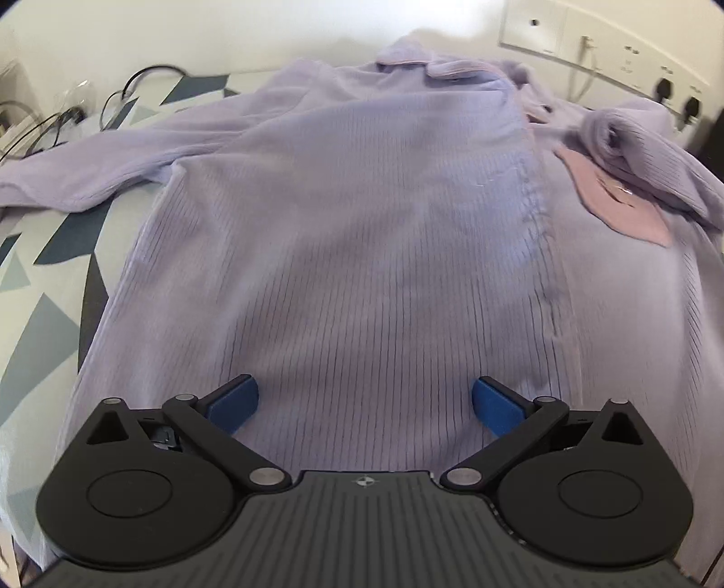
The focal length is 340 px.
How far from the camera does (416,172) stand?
21.9 centimetres

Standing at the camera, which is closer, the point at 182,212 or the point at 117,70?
the point at 182,212

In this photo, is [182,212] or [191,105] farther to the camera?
[191,105]

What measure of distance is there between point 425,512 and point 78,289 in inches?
10.12

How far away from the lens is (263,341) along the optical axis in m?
0.156

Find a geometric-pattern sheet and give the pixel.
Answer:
[41, 290]

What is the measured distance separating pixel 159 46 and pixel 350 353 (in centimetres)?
54.7

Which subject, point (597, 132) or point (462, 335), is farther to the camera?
point (597, 132)

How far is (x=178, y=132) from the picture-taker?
0.249 m

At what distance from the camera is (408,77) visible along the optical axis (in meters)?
0.318

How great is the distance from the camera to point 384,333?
15.8 centimetres

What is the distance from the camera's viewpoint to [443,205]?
20.1cm

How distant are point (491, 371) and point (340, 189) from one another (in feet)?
0.470

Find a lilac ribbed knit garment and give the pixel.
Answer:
(362,235)

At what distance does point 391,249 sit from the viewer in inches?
7.29

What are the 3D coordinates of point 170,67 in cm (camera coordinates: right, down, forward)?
(-30.3, -36.3, 37.2)

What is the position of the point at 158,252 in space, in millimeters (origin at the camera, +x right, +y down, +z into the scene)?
(-126, -29, 178)

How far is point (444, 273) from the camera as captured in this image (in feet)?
0.569

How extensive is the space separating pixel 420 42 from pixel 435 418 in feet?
1.491
